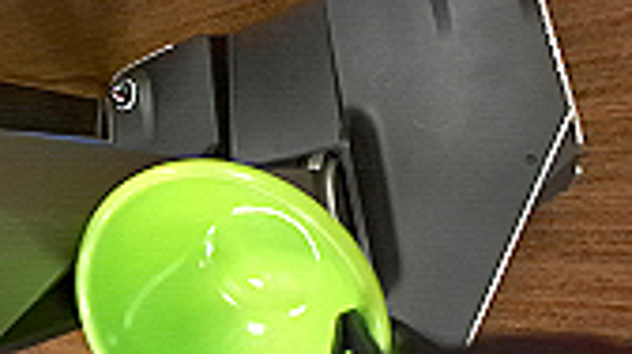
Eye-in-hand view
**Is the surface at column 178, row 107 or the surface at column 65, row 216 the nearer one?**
surface at column 65, row 216

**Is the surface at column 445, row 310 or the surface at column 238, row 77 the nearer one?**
surface at column 445, row 310

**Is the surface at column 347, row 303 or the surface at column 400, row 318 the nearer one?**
surface at column 347, row 303

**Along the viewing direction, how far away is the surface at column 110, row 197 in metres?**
0.120

